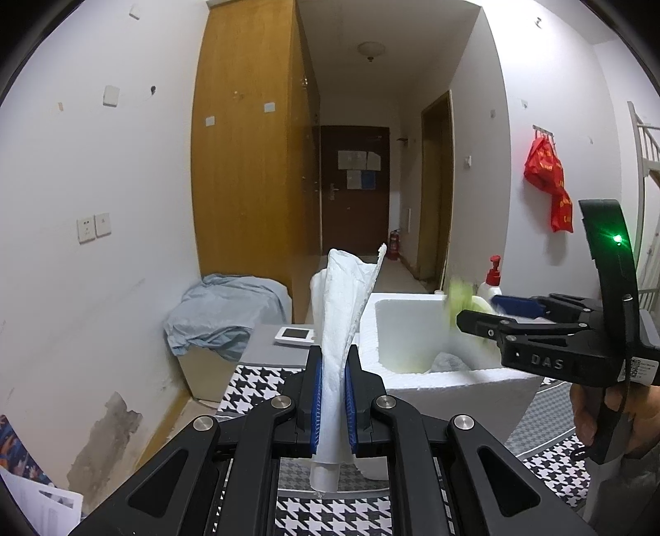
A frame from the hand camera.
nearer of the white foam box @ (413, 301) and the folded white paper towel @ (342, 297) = folded white paper towel
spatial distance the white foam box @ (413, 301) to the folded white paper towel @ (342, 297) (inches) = 7.8
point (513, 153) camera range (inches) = 40.3
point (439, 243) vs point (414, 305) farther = point (439, 243)
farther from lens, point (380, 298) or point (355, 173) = point (355, 173)
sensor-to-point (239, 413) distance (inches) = 12.7
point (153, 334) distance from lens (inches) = 37.6
